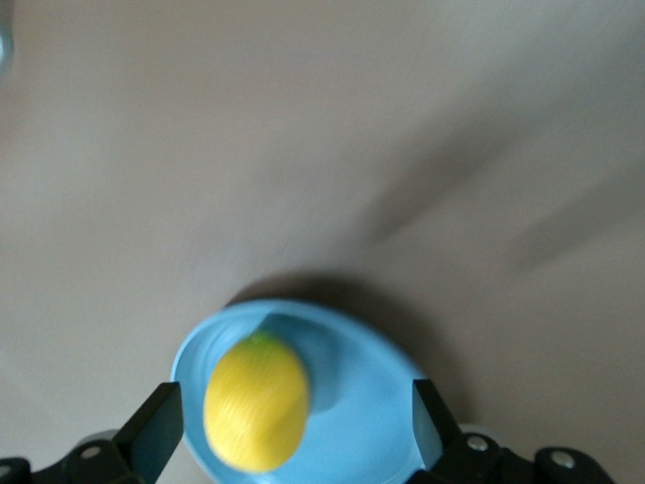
The distance separating the blue plate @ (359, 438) from the fingertips is 0.131m.
